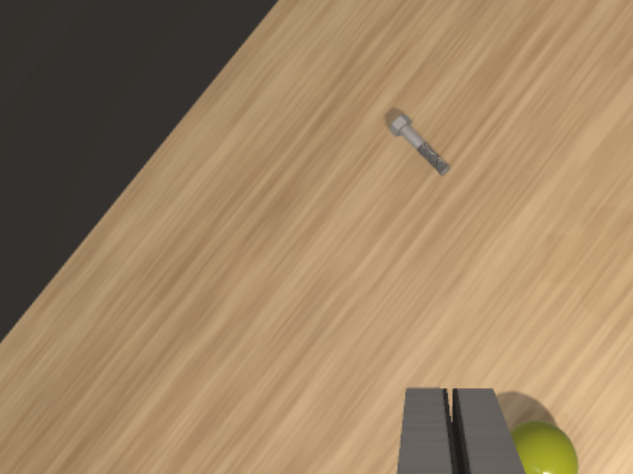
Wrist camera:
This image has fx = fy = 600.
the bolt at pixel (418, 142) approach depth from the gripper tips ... 10.6 inches
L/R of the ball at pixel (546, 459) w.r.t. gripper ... right
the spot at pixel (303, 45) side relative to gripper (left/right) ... left
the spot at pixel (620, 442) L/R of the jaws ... right
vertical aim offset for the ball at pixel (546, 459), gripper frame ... down by 5.7 inches
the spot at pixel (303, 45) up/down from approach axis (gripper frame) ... up by 2.0 inches
